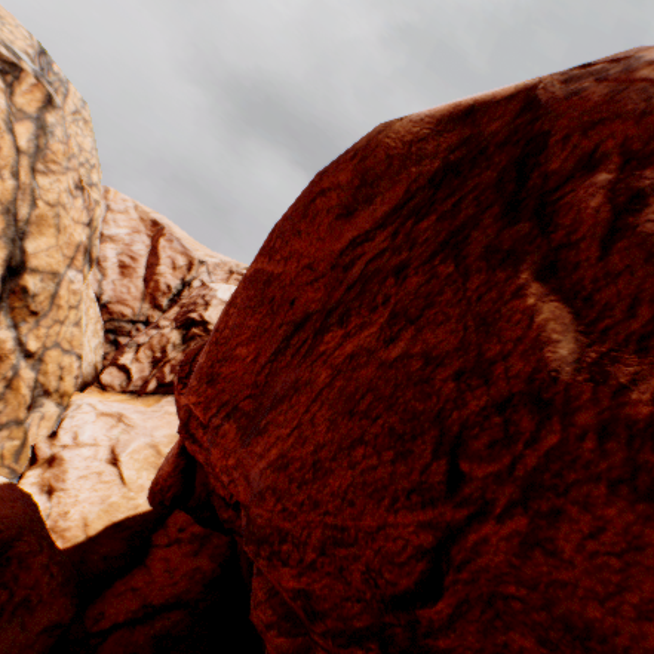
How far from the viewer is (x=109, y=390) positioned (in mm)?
29345

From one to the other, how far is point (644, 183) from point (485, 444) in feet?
8.94

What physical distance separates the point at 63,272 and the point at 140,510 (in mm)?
11856

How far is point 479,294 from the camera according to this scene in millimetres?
4399

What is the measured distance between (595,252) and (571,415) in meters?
1.52

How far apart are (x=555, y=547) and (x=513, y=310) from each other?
1.95m

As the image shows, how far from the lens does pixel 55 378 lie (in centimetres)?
2388

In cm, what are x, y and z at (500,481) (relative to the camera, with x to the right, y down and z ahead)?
(142, 126, 368)

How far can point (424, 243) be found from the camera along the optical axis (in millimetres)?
5165

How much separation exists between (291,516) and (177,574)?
18917 mm

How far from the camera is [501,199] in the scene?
16.3ft

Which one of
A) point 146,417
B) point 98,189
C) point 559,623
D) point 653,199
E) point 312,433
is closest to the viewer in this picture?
point 559,623

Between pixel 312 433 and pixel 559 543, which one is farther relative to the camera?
pixel 312 433

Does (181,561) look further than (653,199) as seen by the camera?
Yes

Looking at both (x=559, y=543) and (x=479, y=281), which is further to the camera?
(x=479, y=281)

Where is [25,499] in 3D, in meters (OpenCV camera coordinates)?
(-5.06, 2.94, 8.25)

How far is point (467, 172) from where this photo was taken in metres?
5.49

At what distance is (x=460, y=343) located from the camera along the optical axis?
14.1 feet

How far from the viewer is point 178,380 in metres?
10.0

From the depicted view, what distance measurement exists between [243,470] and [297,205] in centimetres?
354

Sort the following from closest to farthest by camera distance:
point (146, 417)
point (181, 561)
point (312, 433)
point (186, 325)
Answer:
point (312, 433) < point (181, 561) < point (146, 417) < point (186, 325)

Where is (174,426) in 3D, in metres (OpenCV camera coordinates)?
(-8.25, 5.51, 26.32)

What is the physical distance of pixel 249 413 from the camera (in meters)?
6.73
